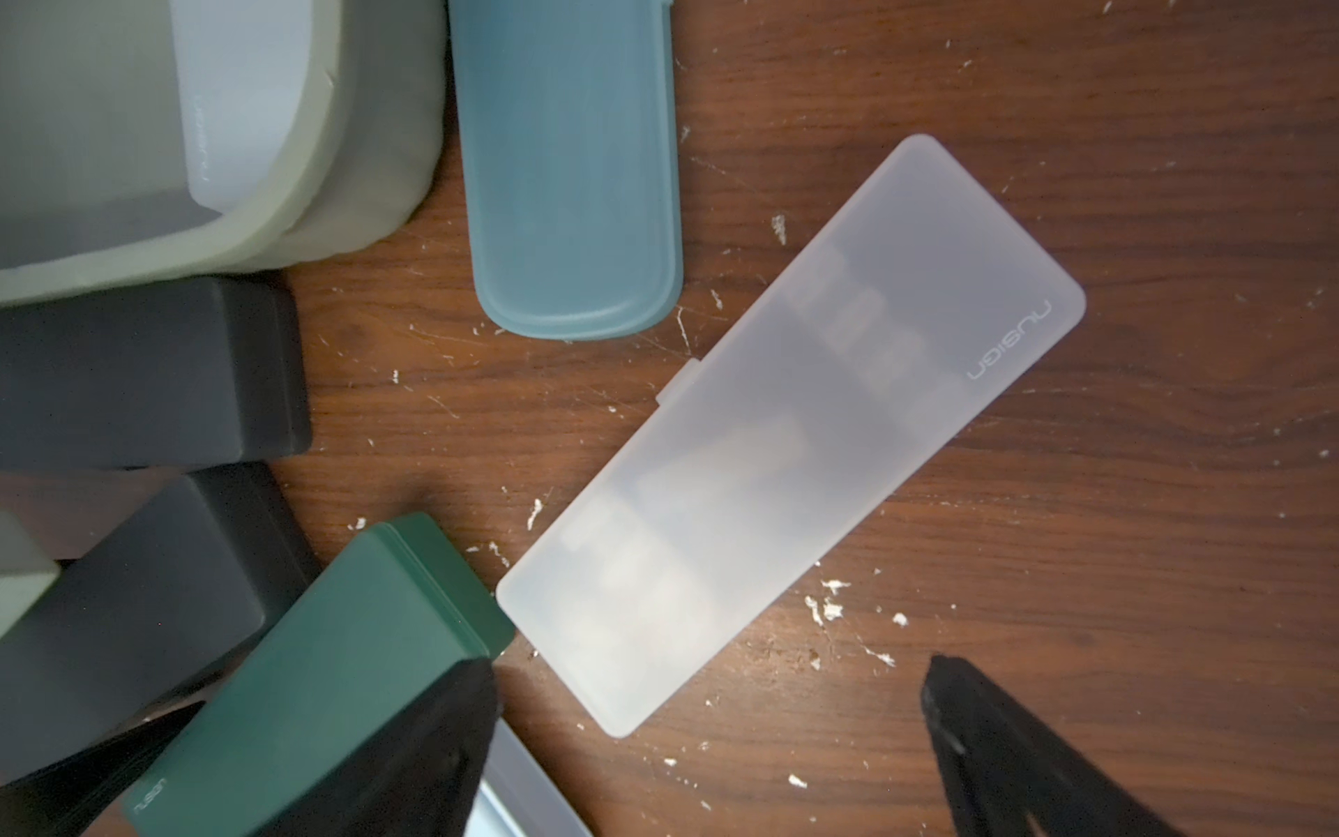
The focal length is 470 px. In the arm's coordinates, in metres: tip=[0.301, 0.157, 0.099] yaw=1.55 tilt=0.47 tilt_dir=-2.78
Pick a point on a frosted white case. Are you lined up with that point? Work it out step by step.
Frosted white case: pixel (923, 300)
Where the gripper would land: (721, 579)
Gap right in the image: about 0.059 m
Gap up in the image: about 0.083 m
Image right, in the arm's axes = (cos(yaw), sin(yaw)) = (cos(1.55), sin(1.55)) = (0.021, 1.000)
Image up, in the arm's axes = (-sin(yaw), cos(yaw)) = (-1.000, 0.021)
Move = gap right * image right + gap up * image up = 0.059 * (0.021, 1.000) + 0.083 * (-1.000, 0.021) = (-0.082, 0.061) m
New position = tip + move = (0.301, 0.157) + (-0.082, 0.061) = (0.219, 0.218) m
Length of the move = sqrt((-0.082)^2 + 0.061^2) = 0.102 m
Lined up (within 0.02 m)? 0.102 >= 0.02, so no
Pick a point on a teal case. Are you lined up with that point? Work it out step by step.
Teal case: pixel (565, 71)
Where the gripper would land: (721, 579)
Gap right in the image: about -0.055 m
Gap up in the image: about 0.158 m
Image right, in the arm's axes = (cos(yaw), sin(yaw)) = (cos(1.55), sin(1.55)) = (0.021, 1.000)
Image up, in the arm's axes = (-sin(yaw), cos(yaw)) = (-1.000, 0.021)
Move = gap right * image right + gap up * image up = -0.055 * (0.021, 1.000) + 0.158 * (-1.000, 0.021) = (-0.159, -0.052) m
New position = tip + move = (0.301, 0.157) + (-0.159, -0.052) = (0.142, 0.105) m
Length of the move = sqrt((-0.159)^2 + (-0.052)^2) = 0.167 m
Lined up (within 0.02 m)? 0.167 >= 0.02, so no
